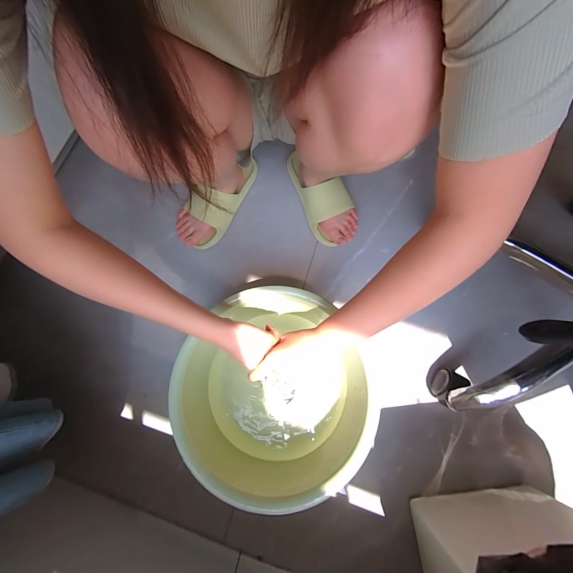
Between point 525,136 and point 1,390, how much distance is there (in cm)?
63.9

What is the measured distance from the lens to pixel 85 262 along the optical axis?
0.253 meters

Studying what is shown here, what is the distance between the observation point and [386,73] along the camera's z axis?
186mm

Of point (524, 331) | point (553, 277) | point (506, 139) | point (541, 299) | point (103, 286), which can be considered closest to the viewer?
point (506, 139)

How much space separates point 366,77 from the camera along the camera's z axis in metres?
0.190

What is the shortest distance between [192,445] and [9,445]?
201 mm

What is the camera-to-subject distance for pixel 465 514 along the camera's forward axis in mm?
379

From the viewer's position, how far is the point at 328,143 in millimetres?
257

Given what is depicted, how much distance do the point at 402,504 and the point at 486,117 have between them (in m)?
0.566

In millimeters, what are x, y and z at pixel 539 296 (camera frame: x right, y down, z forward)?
(536, 22, 538)

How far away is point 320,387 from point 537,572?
11.94 inches

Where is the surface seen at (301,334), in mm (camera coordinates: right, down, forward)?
(21, 66, 350)

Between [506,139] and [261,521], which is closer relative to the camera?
[506,139]

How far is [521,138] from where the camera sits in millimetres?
169

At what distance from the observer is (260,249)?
576 millimetres

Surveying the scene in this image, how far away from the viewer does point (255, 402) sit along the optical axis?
46.1 cm

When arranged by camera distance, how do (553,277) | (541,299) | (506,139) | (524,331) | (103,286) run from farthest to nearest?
(541,299) > (553,277) > (524,331) > (103,286) > (506,139)

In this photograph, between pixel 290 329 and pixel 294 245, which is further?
pixel 294 245

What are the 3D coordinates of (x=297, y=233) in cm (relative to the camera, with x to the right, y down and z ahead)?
(2.6, -12.3, 58.5)

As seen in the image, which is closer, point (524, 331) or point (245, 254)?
point (524, 331)

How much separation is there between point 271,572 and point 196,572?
0.118 meters

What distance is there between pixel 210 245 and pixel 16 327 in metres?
0.446

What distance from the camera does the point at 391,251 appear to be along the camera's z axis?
1.832 feet
